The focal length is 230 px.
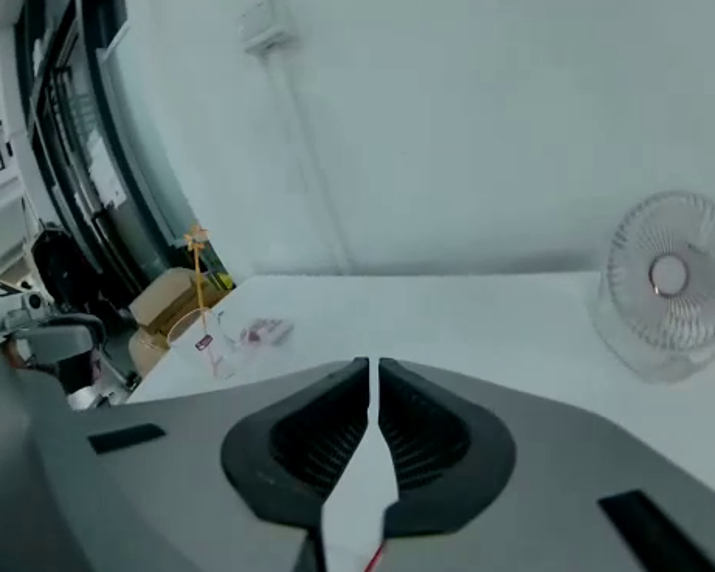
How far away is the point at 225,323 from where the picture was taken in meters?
0.48

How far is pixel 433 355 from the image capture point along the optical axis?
0.28m

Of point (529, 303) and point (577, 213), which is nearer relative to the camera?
point (529, 303)

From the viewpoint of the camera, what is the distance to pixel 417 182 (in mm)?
376

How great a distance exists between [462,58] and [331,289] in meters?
0.46

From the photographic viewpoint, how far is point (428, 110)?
0.962 ft

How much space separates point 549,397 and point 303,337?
1.117 ft

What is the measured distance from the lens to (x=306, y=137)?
14.67 inches

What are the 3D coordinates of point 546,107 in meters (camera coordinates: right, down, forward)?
(0.299, -0.268, 0.232)

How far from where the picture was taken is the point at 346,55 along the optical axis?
26.2 cm

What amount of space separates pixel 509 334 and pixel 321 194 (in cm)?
40.4

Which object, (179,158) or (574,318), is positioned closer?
(574,318)

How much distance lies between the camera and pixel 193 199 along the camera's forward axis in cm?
51.2

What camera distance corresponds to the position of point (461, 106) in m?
0.27

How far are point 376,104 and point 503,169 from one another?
0.799ft

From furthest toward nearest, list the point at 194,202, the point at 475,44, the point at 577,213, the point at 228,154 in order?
the point at 194,202 → the point at 228,154 → the point at 577,213 → the point at 475,44

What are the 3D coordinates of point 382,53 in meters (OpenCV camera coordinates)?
(0.034, -0.354, 0.250)

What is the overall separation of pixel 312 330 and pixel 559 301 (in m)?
0.37

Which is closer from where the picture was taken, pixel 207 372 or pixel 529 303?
pixel 529 303

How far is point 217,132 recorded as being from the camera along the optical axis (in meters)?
0.40

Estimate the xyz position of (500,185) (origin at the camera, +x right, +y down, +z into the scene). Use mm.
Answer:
(249, -168, 337)

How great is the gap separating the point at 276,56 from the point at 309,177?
0.783ft

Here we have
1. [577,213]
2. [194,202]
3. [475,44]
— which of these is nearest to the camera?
[475,44]
